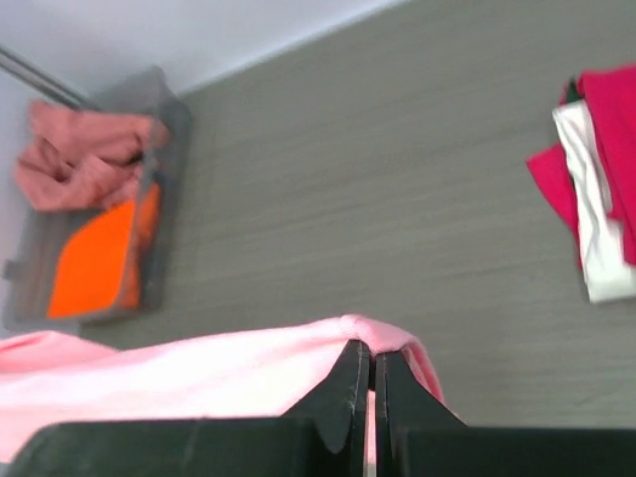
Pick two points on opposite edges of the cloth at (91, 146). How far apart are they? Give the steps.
Real size ~ 16.8 cm
Opposite edges: (83, 208), (96, 111)
Apparent size = sqrt((96 - 83)**2 + (208 - 111)**2) = 98 px
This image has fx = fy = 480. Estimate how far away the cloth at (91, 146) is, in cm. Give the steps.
Distance = focal length * real size / apparent size = 480 * 16.8 / 98 = 82.3 cm
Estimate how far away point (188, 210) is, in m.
0.727
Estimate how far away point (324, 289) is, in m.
0.570
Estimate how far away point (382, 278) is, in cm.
53.6
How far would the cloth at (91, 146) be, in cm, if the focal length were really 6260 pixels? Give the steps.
Distance = focal length * real size / apparent size = 6260 * 16.8 / 98 = 1073.1 cm
